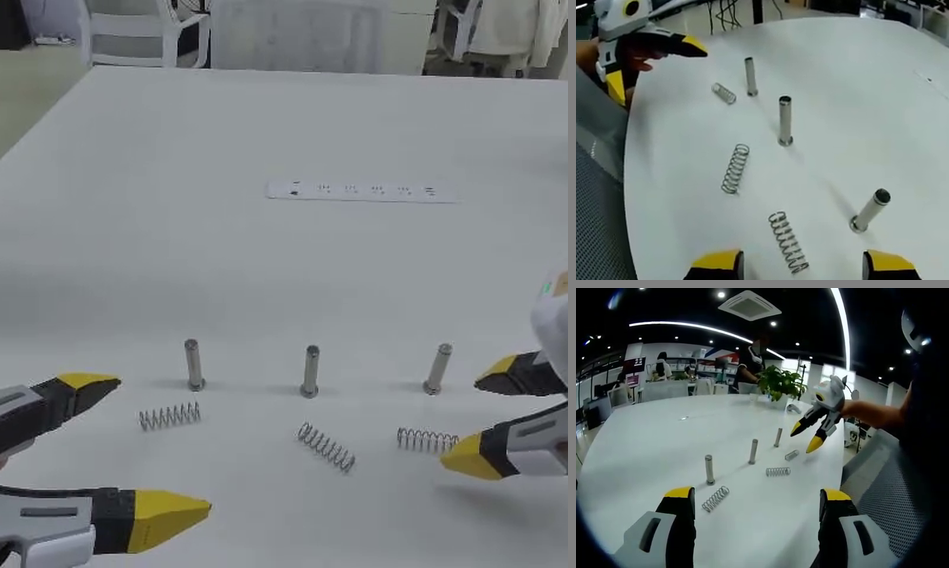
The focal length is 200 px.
Input: From this vantage point, how far off is the spot at x=644, y=262? (Unit: mm) No need to be exact. Say it as you would aloud.
Output: one hundred forty-three millimetres
Input: How far is the nearby pin at x=870, y=211 from me, looking through this camera? (Unit: mm) No need to be exact. Say it as you would aloud.
Output: one hundred nineteen millimetres
Input: Between the spring at x=789, y=240 and the spot at x=854, y=24, what's closest to the camera?
Output: the spring at x=789, y=240
Input: What distance is the spot at x=687, y=190 from the camera at? (Unit: mm) No need to be exact. Say it as you would aloud.
Output: one hundred ninety-two millimetres
